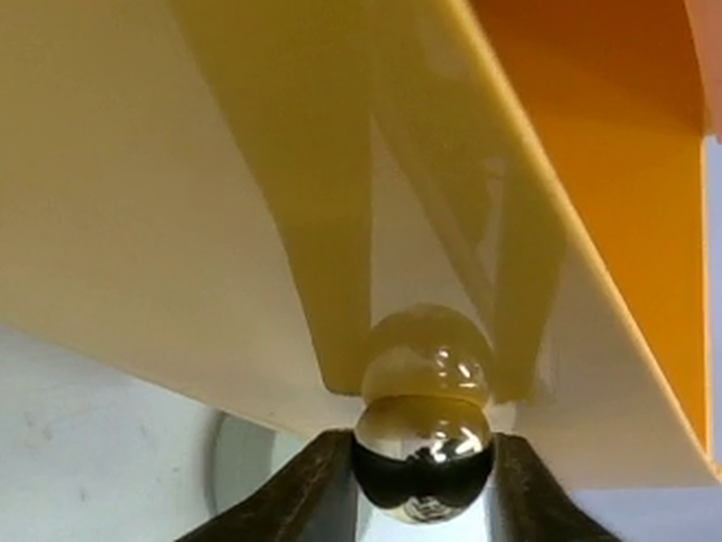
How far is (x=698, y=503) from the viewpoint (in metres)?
0.550

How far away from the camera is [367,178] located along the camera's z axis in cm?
8.0

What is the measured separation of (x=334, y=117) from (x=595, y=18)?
21.3cm

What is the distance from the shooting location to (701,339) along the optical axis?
0.224 m

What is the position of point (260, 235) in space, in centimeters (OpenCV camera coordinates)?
(-1.0, -0.3, 9.2)

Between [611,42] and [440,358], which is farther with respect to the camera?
[611,42]

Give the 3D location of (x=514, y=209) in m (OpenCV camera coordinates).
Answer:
(0.015, -0.006, 0.082)

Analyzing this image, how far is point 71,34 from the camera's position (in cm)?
6.5

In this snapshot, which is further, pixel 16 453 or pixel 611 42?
pixel 611 42

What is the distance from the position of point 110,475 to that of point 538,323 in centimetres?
19.3

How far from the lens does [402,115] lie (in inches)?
2.77

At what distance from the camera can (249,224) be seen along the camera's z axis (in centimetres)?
9.0

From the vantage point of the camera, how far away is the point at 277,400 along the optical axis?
0.152 meters

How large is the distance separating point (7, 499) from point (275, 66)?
20.3 centimetres

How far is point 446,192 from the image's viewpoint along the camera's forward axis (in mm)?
81

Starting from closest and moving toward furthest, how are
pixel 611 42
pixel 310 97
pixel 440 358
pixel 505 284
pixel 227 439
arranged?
pixel 310 97, pixel 505 284, pixel 440 358, pixel 611 42, pixel 227 439

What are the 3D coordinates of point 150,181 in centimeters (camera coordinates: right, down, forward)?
(-1.9, -0.8, 8.3)

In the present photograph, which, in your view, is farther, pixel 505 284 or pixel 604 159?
pixel 604 159

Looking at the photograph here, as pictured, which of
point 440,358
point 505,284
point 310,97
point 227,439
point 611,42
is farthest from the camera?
point 227,439

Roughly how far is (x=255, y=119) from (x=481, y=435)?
0.076m

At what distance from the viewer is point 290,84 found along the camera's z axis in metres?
0.068

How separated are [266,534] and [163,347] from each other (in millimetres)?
42

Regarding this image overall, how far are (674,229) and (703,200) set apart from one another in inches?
0.46
